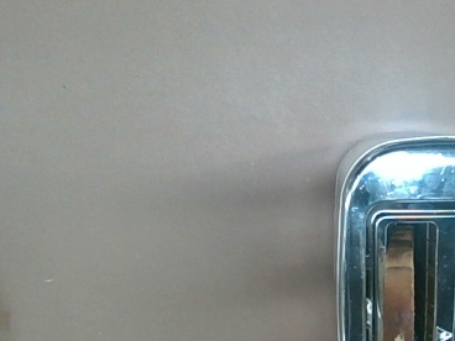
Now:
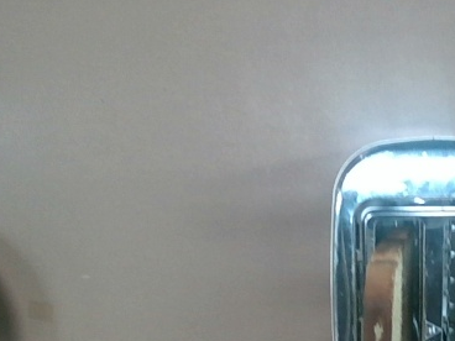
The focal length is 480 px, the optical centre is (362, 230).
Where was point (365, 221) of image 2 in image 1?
[375, 225]
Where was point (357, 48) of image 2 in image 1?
[349, 36]
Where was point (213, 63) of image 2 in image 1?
[191, 48]
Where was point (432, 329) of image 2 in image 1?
[442, 334]
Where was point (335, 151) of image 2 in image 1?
[325, 145]
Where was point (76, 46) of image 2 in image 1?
[32, 23]
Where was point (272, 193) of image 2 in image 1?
[257, 189]
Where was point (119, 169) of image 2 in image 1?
[86, 163]
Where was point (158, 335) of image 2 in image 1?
out of view
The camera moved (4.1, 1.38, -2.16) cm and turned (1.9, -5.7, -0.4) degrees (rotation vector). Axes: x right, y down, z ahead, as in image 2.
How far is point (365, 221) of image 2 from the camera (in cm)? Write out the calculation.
Match in image 1: (375, 225)
Lens distortion: small
With the camera's turn undone = (375, 225) rotated by (-1.9, 5.7, 0.4) degrees = (423, 241)
Shift in x = 423 - 365 = 58 px
Pixels from centre = 423 - 362 = 61 px
Depth = (focal length × move right - pixels from centre × move ahead) / shift = (480 × 4.1 - 61 × (-2.16)) / 58 = (1968 - (-131.76)) / 58 = 2099.76 / 58 = 36.2 cm
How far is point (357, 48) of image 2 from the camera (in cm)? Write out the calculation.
Match in image 1: (349, 36)
Lens distortion: small
With the camera's turn undone = (349, 36) rotated by (-1.9, 5.7, 0.4) degrees = (398, 54)
Shift in x = 398 - 357 = 41 px
Pixels from centre = 398 - 362 = 36 px
Depth = (focal length × move right - pixels from centre × move ahead) / shift = (480 × 4.1 - 36 × (-2.16)) / 41 = (1968 - (-77.76)) / 41 = 2045.76 / 41 = 49.9 cm
